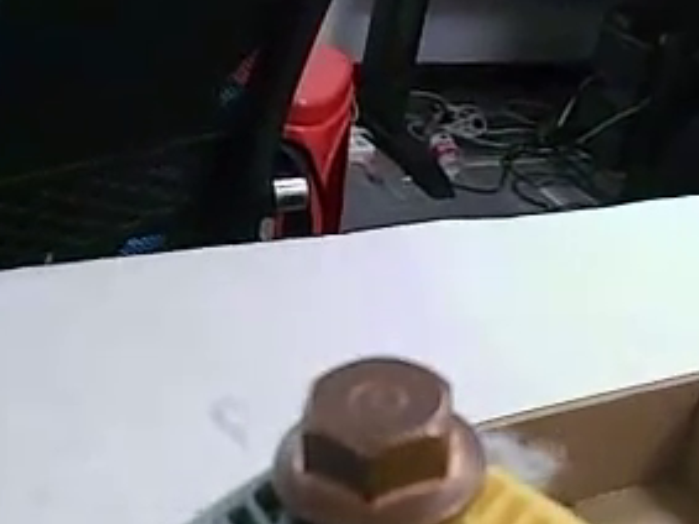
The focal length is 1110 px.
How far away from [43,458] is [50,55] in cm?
25.3

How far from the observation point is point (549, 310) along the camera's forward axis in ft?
1.89

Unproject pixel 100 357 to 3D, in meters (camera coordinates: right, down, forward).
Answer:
(-0.104, 0.040, 0.481)

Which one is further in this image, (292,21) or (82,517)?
(292,21)

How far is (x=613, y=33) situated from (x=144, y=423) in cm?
192.0

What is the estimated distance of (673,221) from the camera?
706 mm

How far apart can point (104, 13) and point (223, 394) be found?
0.788 ft

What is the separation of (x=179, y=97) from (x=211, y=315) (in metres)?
0.21

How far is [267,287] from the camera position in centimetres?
54.2

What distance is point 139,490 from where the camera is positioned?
415mm

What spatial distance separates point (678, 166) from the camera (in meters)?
1.88

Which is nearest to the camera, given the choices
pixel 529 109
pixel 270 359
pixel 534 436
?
pixel 534 436

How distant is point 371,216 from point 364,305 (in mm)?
1365

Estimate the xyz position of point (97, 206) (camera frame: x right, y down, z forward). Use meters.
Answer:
(-0.156, -0.035, 0.711)

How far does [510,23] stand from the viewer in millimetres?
2379

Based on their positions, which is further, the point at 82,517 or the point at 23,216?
the point at 23,216

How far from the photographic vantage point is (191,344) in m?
0.49

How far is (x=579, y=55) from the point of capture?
2509 millimetres

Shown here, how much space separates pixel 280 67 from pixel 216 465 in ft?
1.11

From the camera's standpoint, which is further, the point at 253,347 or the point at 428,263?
the point at 428,263

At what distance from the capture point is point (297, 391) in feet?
1.55

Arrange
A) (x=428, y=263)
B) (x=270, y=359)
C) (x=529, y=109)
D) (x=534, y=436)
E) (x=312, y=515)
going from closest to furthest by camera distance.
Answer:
(x=312, y=515)
(x=534, y=436)
(x=270, y=359)
(x=428, y=263)
(x=529, y=109)

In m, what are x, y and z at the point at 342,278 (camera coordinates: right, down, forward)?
(-0.004, 0.008, 0.558)
